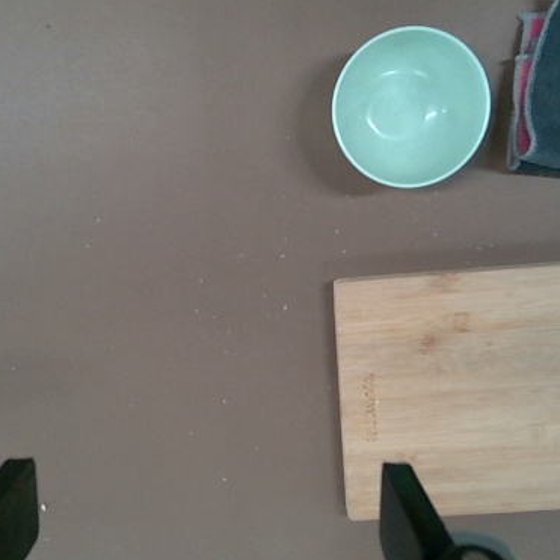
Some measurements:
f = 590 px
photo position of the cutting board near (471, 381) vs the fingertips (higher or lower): higher
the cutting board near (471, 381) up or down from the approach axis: down
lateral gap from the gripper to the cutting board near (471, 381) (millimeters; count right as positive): 212
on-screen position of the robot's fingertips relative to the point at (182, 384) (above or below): below
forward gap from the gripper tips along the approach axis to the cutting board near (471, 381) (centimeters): 35
